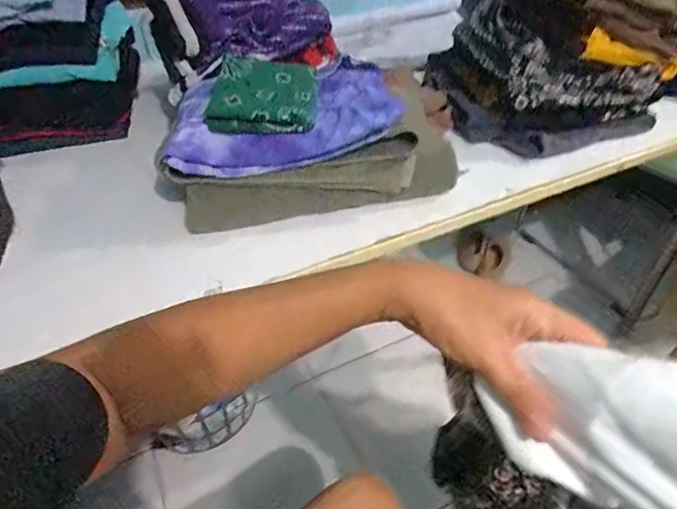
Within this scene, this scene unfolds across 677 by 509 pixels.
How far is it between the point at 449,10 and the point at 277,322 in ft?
3.174

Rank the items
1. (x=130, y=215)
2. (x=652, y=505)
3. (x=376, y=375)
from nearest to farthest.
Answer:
1. (x=652, y=505)
2. (x=130, y=215)
3. (x=376, y=375)

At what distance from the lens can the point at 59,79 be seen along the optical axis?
0.588 m

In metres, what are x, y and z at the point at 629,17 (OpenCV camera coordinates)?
(0.360, -0.292, 0.596)

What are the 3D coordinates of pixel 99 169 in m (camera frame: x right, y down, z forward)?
(-0.361, -0.129, 0.729)

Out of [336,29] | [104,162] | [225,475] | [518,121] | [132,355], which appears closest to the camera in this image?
[132,355]

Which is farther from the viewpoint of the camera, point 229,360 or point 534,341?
point 229,360

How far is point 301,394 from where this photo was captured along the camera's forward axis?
1.170m

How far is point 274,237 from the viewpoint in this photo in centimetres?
57.7

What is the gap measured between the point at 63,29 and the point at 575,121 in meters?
0.654

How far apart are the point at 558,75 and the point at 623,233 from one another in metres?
1.051

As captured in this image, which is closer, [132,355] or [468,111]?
[132,355]

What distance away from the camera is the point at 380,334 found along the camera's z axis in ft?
4.008

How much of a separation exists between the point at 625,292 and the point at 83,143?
1.519 metres

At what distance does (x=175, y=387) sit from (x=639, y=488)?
0.833 feet

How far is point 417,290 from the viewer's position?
288mm

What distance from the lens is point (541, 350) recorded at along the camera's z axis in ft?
0.857

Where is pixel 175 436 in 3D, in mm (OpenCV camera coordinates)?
(-315, 352, 935)

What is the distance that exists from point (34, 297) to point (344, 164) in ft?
1.172

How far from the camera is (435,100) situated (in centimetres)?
71.2

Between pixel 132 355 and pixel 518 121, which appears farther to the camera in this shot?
pixel 518 121

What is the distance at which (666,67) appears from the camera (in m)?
0.640

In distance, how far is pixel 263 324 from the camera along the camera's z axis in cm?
30.5
